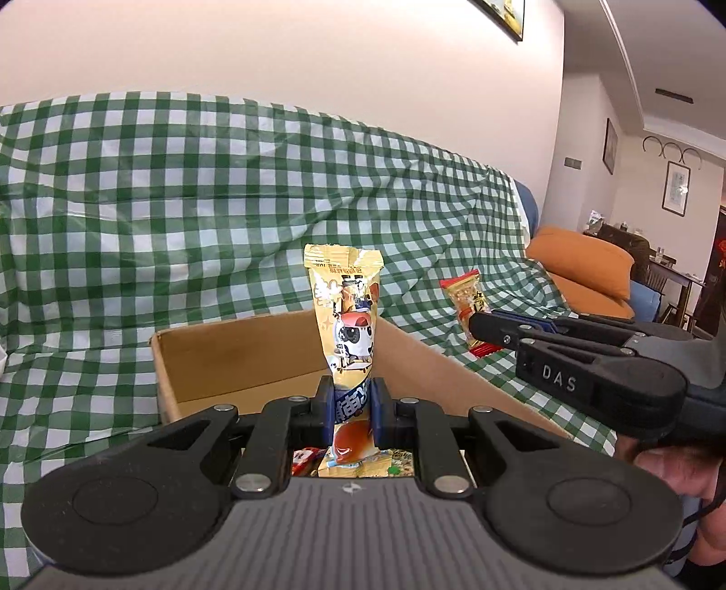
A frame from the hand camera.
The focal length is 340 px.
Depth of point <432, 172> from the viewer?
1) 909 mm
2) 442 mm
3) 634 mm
1
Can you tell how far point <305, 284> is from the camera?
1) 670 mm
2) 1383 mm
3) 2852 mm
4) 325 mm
1
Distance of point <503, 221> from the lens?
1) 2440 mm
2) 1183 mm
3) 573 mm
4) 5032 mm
2
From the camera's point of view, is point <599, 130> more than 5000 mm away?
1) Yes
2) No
2
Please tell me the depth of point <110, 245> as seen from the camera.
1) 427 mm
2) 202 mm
1
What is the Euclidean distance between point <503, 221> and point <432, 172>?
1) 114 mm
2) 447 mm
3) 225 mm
2
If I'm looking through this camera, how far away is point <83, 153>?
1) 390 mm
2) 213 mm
1
